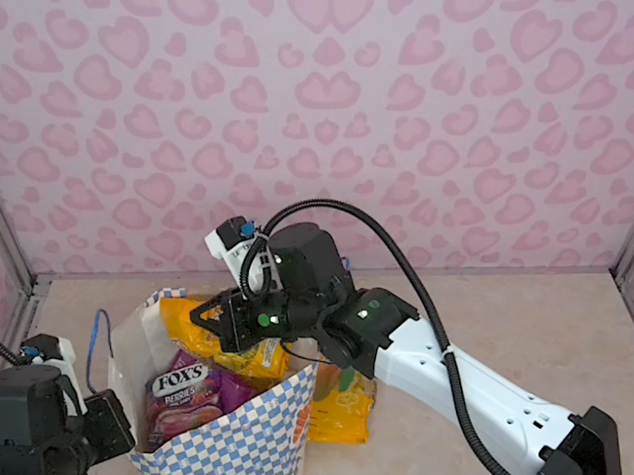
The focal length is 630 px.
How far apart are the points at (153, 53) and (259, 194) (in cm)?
29.8
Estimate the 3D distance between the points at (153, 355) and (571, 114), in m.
0.771
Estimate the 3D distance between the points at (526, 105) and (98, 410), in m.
0.815
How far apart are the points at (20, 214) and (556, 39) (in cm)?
94.1
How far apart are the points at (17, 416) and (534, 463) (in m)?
0.430
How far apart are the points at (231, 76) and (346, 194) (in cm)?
28.1
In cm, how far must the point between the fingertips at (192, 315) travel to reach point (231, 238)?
13.0
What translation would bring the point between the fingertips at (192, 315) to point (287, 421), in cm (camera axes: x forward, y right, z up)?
-2.1, 12.0, -12.9
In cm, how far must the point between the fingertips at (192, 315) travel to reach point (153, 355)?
18.4
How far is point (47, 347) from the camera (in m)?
0.637
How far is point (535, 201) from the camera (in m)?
1.153
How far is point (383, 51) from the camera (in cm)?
93.8
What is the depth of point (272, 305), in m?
0.696
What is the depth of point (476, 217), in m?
1.175
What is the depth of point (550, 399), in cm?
105.4
